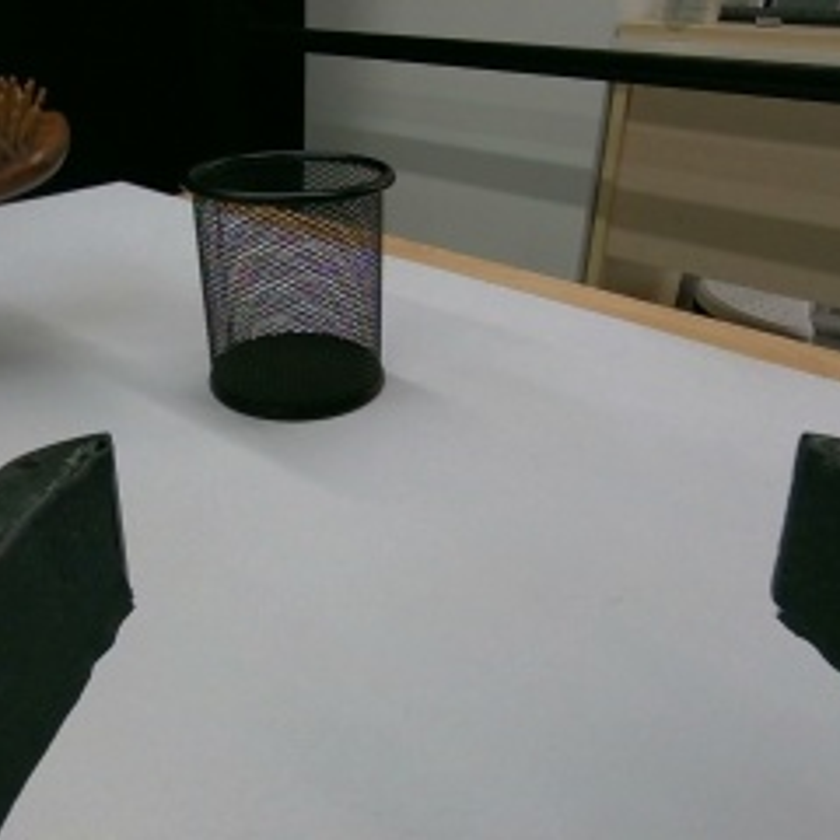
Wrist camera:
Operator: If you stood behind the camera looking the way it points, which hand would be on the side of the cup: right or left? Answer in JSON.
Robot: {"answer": "left"}
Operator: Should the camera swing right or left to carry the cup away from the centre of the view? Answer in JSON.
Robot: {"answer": "right"}
